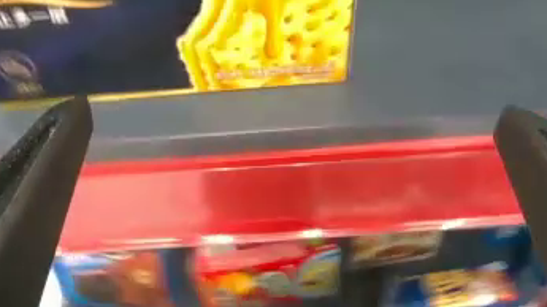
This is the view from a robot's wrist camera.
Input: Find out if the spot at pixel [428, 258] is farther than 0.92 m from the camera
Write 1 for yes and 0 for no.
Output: 0
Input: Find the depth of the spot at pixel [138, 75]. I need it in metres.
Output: It's roughly 0.225 m from the lens.
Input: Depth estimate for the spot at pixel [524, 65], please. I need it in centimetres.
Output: Maybe 24.9 cm.
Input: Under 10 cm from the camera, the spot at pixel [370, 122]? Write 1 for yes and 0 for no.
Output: 0
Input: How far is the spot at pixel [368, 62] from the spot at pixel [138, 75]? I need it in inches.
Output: My estimate is 4.2 in.
